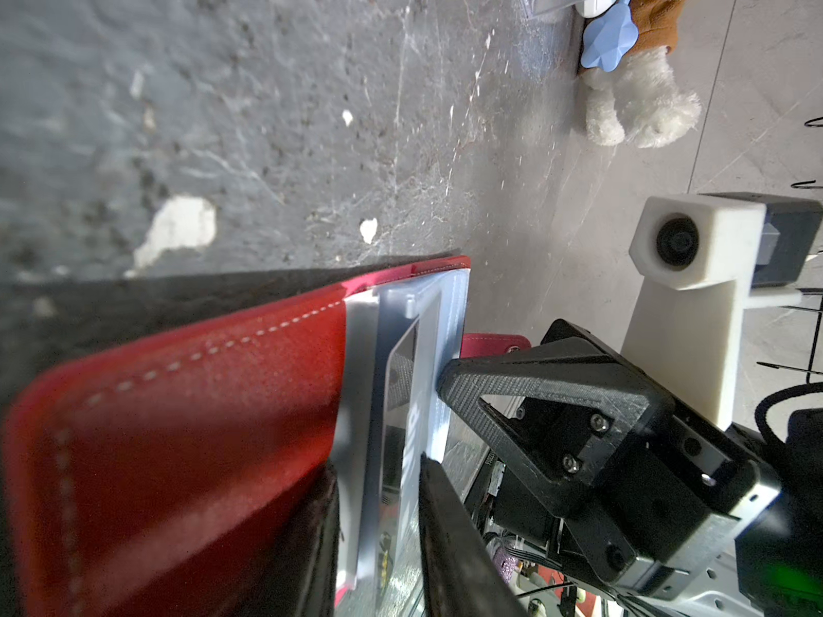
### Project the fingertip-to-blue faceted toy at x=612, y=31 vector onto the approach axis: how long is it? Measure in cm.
34.3 centimetres.

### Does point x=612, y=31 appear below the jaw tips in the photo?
No.

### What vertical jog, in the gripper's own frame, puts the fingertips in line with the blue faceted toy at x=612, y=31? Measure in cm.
Up by 15.0 centimetres.

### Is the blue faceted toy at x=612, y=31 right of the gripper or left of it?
Right.

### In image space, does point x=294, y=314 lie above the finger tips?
Yes.

